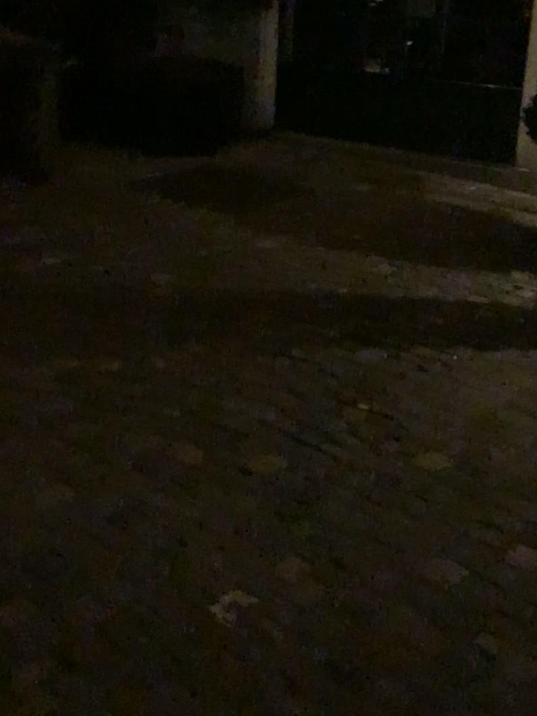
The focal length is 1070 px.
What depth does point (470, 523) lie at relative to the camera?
2836mm

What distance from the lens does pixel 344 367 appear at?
3703mm

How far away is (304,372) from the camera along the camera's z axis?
3639 millimetres

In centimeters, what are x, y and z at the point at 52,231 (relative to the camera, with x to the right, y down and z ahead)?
(-97, -57, 485)

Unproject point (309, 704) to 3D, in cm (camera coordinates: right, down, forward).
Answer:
(8, 67, 216)

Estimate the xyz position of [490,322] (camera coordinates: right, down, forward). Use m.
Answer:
(0.88, -0.14, 4.18)

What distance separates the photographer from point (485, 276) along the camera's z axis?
474 cm

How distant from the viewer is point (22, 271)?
4.33 meters

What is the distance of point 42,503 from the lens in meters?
2.76

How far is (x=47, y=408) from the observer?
10.6 feet

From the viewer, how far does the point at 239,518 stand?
2.78 m

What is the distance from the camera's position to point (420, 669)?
2.28m
